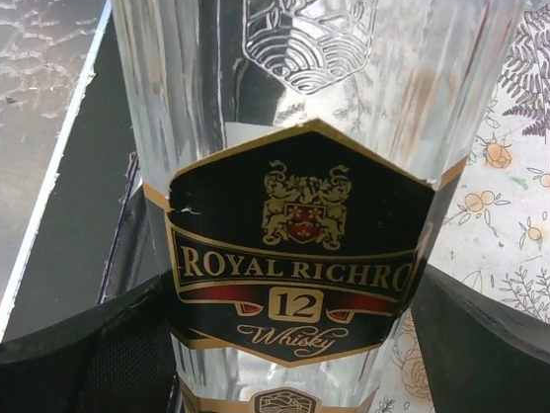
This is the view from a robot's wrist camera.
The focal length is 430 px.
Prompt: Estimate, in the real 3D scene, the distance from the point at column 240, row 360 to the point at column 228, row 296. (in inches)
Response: 0.9 inches.

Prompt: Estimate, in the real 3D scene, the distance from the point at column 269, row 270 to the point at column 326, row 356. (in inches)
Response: 1.2 inches.

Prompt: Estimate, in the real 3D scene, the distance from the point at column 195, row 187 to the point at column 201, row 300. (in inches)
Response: 1.1 inches.

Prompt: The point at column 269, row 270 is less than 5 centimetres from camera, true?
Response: No.

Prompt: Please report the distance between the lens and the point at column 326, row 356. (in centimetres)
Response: 10.2 centimetres.

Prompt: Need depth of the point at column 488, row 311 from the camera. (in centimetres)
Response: 9.4 centimetres.

